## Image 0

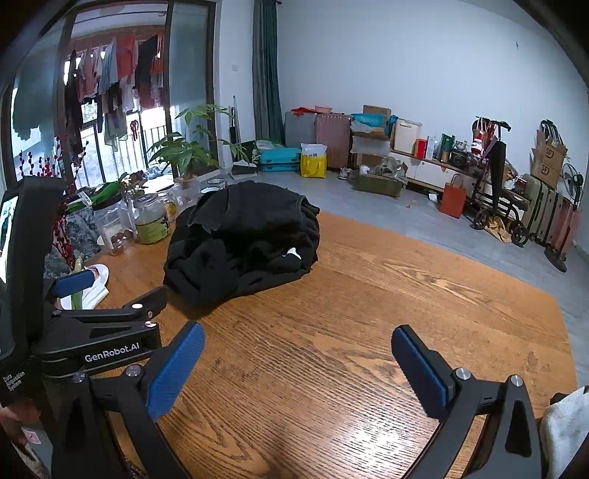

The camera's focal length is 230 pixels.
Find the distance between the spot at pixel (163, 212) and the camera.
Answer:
approximately 1.6 ft
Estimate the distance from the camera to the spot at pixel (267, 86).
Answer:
approximately 8.1 ft
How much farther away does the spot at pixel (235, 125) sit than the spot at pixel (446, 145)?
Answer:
approximately 2.6 ft
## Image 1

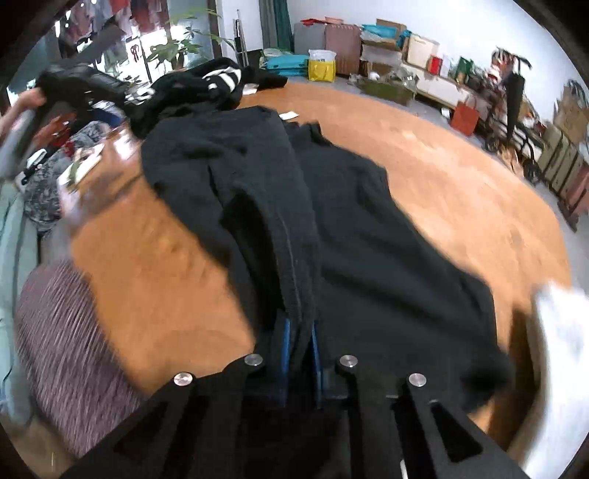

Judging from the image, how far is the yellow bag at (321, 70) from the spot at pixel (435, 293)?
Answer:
approximately 8.2 ft
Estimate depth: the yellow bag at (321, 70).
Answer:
approximately 5.7 ft
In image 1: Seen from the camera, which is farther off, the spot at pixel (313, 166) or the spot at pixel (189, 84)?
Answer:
the spot at pixel (189, 84)
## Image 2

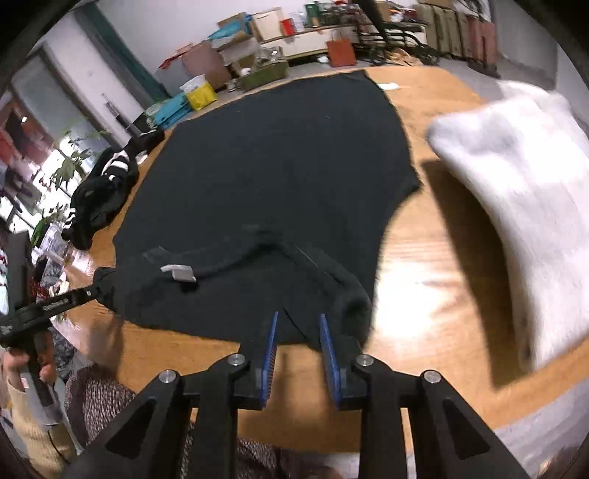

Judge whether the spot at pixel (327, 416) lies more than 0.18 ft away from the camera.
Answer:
yep
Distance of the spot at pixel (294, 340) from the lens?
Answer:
approximately 0.5 ft
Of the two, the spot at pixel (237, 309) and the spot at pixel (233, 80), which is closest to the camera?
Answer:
the spot at pixel (237, 309)
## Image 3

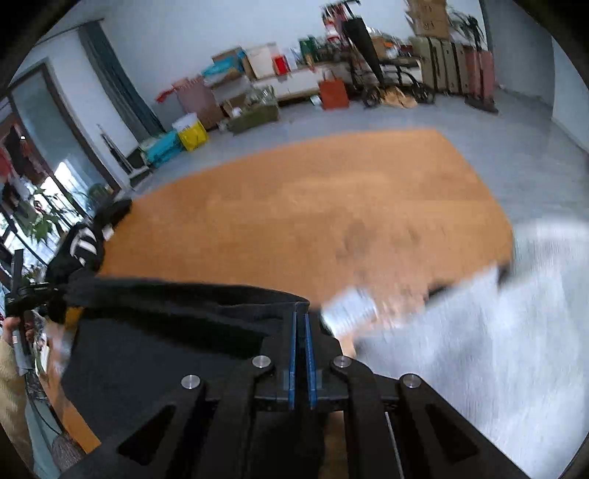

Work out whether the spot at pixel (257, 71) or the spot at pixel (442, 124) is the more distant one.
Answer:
the spot at pixel (257, 71)
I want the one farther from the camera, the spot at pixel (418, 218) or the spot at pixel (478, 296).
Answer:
the spot at pixel (418, 218)
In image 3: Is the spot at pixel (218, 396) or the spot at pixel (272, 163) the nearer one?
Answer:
the spot at pixel (218, 396)
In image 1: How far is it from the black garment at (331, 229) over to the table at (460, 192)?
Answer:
approximately 0.8 ft
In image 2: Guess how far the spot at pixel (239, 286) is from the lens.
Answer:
approximately 0.6 ft
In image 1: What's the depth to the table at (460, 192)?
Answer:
approximately 0.9 ft
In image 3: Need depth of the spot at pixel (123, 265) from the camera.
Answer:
approximately 1.2 ft
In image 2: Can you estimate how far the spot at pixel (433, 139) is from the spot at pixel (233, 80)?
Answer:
approximately 7.8 ft
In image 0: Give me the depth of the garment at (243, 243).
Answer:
approximately 1.2 ft
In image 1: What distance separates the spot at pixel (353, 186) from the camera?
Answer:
approximately 0.8 ft
